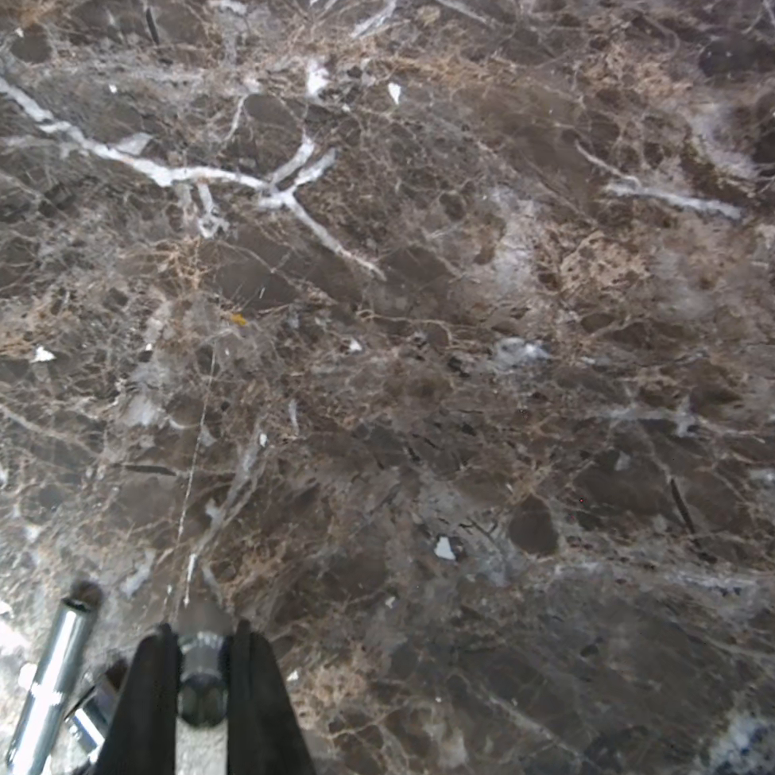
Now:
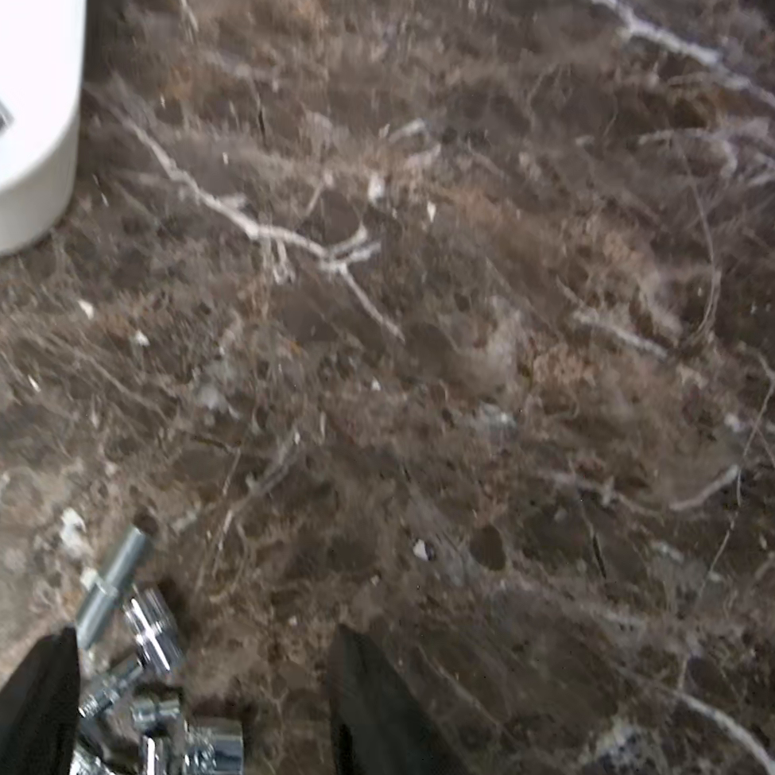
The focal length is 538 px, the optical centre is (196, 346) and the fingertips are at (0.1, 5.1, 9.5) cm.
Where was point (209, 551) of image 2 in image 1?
[173, 611]
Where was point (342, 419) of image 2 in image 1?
[317, 401]
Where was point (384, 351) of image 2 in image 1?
[359, 298]
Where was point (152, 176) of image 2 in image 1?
[22, 137]
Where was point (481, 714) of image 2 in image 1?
[553, 745]
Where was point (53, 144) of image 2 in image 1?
out of view
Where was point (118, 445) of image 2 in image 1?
[37, 500]
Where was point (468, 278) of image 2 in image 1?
[457, 172]
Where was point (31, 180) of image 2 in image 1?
out of view
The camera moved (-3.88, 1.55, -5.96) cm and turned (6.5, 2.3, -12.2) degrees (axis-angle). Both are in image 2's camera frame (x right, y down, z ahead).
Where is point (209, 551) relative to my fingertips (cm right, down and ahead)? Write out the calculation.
Same point in image 1: (173, 611)
Lens distortion: small
With the camera's turn undone = (173, 611) rotated by (-6.5, -2.3, 12.2) degrees = (83, 678)
Parallax in y = 678 − 551 = 127 px
Pixels from centre = 678 − 346 = 332 px
Depth = (focal length × move down − pixels from centre × move ahead) / parallax = (538 × 1.55 − 332 × (-5.96)) / 127 = (833.9 − (-1978.72)) / 127 = 2812.62 / 127 = 22.1 cm
Right of the camera ≈ 0.6 cm
Down from the camera ≈ 7.9 cm
From the fingertips = (right, down, depth) − fingertips = (0.6, 7.9, 22.1) − (0.1, 5.1, 9.5) = (0.5, 2.8, 12.6) cm
If I closed now, would that point be between the fingertips? no
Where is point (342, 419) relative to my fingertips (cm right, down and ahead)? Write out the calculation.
Same point in image 1: (317, 401)
Lens distortion: small
With the camera's turn undone = (317, 401) rotated by (-6.5, -2.3, 12.2) degrees = (276, 485)
Parallax in x = 276 − 342 = -66 px
Pixels from centre = 276 − 196 = 80 px
Depth = (focal length × move right − pixels from centre × move ahead) / parallax = (538 × (-3.88) − 80 × (-5.96)) / (-66) = (-2087.44 − (-476.8)) / (-66) = -1610.64 / (-66) = 24.4 cm
Right of the camera ≈ 6.6 cm
Down from the camera ≈ 3.1 cm
From the fingertips = (right, down, depth) − fingertips = (6.6, 3.1, 24.4) − (0.1, 5.1, 9.5) = (6.5, -2.0, 14.9) cm
If I closed now, would that point be between the fingertips? no
